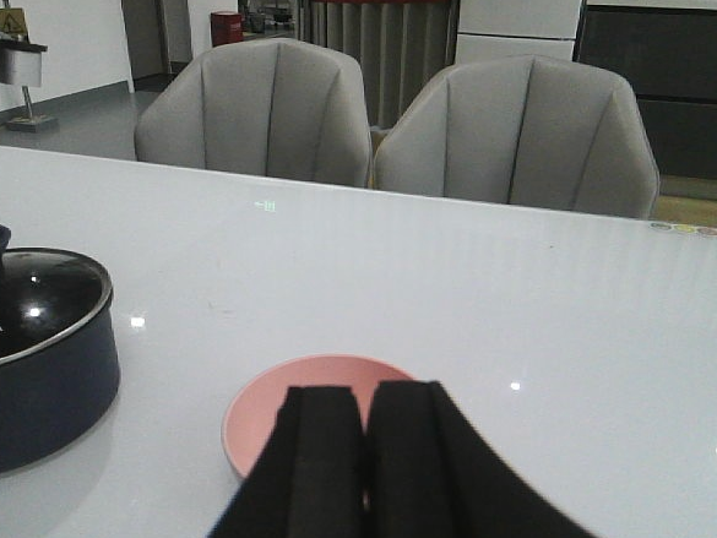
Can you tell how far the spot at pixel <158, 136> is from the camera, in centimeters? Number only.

119.2

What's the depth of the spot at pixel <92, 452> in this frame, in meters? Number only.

0.426

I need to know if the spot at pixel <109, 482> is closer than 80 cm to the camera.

yes

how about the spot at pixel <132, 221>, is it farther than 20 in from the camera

yes

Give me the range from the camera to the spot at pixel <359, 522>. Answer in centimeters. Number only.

7.8

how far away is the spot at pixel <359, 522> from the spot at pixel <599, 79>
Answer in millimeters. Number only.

1151

